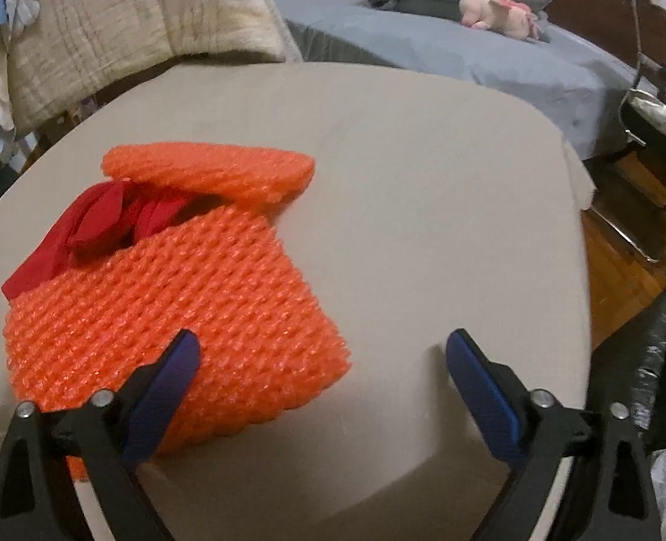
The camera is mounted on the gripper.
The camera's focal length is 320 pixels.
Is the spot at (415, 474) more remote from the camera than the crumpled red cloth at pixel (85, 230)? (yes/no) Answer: no
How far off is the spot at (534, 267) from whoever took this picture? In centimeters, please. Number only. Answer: 14.5
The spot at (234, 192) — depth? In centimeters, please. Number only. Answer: 14.3
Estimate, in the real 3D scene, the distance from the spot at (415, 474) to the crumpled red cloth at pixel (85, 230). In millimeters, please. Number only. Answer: 180
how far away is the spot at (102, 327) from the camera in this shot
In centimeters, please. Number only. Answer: 10.2
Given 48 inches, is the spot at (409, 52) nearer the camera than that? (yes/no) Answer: yes
